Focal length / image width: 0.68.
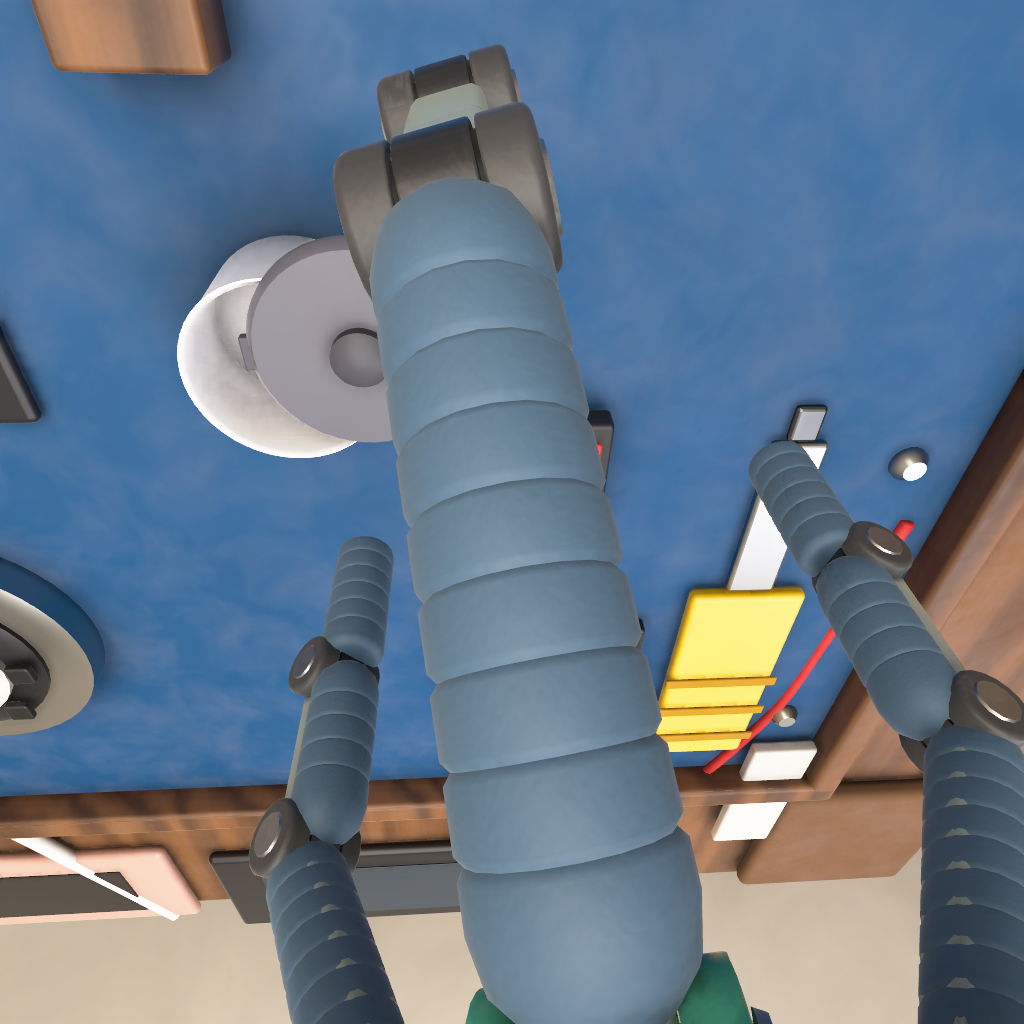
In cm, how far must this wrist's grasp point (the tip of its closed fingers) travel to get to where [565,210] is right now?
19.9

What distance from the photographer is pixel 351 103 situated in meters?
0.299

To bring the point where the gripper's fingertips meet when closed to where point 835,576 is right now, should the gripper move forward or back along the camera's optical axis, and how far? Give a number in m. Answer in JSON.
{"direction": "back", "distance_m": 0.022}

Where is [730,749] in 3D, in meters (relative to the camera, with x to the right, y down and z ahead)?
(0.200, 0.217, 0.643)

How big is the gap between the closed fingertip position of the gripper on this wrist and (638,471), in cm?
27.5

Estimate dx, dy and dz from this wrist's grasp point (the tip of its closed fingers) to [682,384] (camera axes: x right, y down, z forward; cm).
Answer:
(9.0, -4.9, 22.6)

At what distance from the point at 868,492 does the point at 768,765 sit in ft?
1.045

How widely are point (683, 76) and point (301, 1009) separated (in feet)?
1.121

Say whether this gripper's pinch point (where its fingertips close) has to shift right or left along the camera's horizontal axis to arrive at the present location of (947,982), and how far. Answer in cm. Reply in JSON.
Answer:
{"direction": "right", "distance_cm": 4.9}

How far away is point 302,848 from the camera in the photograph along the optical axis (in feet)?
0.449

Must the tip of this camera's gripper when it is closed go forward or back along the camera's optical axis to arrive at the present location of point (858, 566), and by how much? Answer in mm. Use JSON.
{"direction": "back", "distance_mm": 23}

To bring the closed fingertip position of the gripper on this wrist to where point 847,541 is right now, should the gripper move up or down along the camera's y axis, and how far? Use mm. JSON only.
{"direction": "down", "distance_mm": 31}

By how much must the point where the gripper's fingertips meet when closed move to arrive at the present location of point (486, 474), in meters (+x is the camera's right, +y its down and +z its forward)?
(-0.009, 0.021, -0.127)

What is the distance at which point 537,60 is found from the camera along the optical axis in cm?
29.3

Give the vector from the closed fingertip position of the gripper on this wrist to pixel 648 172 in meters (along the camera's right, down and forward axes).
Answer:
(0.056, -0.133, 0.150)

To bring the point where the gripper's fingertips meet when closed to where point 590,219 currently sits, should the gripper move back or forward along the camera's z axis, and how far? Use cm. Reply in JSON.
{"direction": "forward", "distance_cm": 16.2}

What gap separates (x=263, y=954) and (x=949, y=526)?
1.625 meters

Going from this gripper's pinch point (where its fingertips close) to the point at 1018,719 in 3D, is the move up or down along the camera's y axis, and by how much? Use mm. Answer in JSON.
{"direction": "down", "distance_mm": 61}

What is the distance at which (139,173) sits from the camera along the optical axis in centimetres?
31.1

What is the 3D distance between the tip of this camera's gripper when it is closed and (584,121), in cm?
20.1
